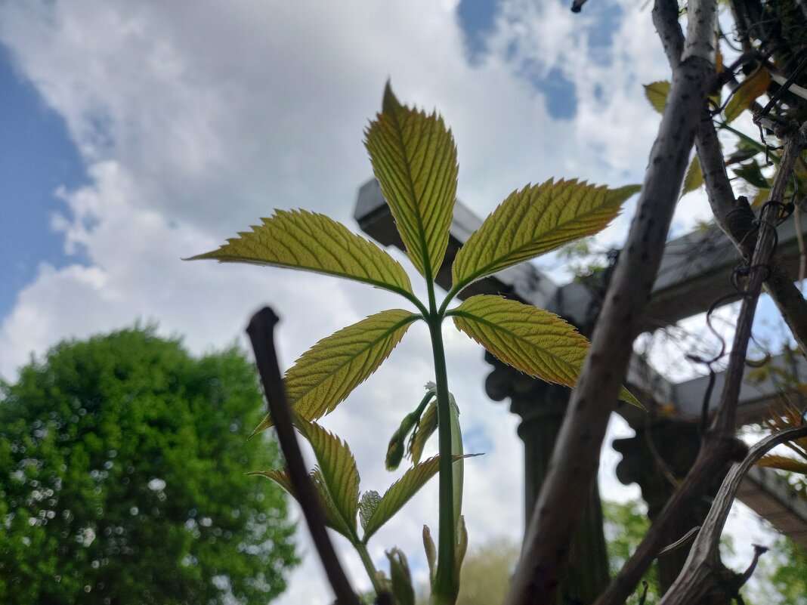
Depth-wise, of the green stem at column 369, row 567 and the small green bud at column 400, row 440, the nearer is the green stem.
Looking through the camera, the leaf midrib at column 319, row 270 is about 24 cm away.
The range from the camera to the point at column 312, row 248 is 24 cm.
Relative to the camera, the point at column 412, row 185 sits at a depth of 23 cm.
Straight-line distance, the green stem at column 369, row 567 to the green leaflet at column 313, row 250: 10 cm.
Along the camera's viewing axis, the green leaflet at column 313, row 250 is 24 cm out.
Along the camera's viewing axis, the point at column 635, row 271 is 17 cm out.
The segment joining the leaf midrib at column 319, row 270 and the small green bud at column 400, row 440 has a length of 6 cm.
